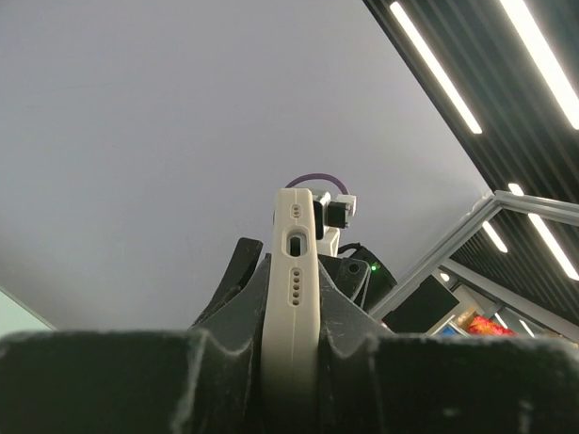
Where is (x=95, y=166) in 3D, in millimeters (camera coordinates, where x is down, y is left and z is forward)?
(-107, 408, 777)

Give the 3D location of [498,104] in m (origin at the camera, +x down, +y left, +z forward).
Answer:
(-0.823, -1.522, 2.633)

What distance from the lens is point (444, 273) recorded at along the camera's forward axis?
6.191 m

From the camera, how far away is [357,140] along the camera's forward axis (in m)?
0.858

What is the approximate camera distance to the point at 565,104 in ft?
6.889

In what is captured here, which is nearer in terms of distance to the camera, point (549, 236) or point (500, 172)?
point (500, 172)

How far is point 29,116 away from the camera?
2.427ft

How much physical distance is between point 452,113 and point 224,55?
9.520ft

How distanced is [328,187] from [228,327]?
2.630 feet

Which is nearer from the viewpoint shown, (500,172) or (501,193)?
(501,193)

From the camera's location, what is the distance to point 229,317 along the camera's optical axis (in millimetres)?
86

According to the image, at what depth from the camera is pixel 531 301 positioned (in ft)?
16.386

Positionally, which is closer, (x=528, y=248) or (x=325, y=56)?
(x=325, y=56)

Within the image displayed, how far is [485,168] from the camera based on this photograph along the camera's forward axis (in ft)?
11.139

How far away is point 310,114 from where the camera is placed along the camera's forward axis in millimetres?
829

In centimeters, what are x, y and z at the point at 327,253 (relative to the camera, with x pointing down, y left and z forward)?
(3.4, -3.5, 34.0)

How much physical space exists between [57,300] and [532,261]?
15.585 feet

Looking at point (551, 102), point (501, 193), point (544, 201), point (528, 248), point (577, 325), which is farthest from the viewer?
point (577, 325)

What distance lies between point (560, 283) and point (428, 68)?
292.9 centimetres

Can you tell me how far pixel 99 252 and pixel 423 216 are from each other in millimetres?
770

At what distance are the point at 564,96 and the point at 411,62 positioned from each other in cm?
132.5

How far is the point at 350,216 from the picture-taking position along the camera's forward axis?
1.158 ft

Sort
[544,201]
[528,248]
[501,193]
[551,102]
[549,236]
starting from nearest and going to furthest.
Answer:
[544,201] → [501,193] → [551,102] → [549,236] → [528,248]
